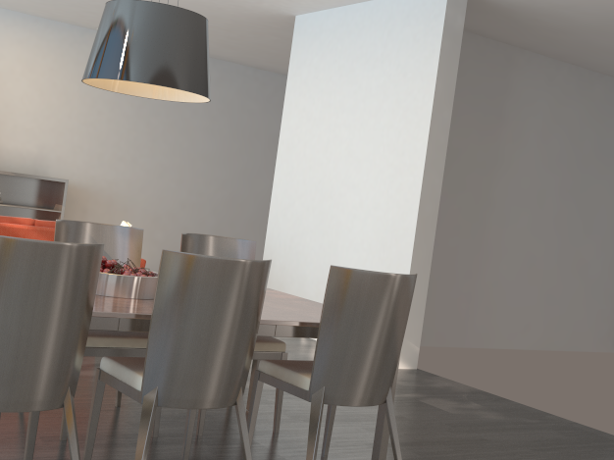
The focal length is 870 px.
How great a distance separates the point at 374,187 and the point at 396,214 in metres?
0.40

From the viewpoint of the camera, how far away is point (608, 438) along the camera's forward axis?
220 inches

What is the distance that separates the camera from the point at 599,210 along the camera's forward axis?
1002 cm

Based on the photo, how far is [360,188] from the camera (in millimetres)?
7739

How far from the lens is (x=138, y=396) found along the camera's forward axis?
3.24 meters

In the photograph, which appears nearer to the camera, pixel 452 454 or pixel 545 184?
pixel 452 454

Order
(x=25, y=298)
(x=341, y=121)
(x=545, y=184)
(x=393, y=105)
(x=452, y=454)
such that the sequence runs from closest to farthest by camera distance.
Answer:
1. (x=25, y=298)
2. (x=452, y=454)
3. (x=393, y=105)
4. (x=341, y=121)
5. (x=545, y=184)

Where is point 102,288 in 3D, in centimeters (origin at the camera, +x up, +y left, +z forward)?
(-24, 85, 359)

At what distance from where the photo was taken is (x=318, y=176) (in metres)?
8.29

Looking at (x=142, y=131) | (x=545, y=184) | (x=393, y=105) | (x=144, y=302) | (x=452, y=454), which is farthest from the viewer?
(x=142, y=131)

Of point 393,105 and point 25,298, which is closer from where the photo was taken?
point 25,298

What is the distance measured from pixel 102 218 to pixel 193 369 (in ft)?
28.6

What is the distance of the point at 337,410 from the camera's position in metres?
5.30

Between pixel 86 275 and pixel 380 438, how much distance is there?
1.70 m

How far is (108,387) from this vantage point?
5047mm

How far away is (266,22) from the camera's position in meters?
9.39

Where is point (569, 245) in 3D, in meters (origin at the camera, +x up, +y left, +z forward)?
(-0.17, -2.93, 9.79)

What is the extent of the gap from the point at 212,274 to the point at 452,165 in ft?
19.2

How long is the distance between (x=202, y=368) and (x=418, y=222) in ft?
13.5

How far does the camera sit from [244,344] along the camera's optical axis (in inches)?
131

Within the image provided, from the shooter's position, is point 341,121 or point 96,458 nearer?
point 96,458

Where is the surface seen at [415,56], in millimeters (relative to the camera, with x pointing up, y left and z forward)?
(1458, -909, 7305)

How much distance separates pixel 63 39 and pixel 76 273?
29.2 feet
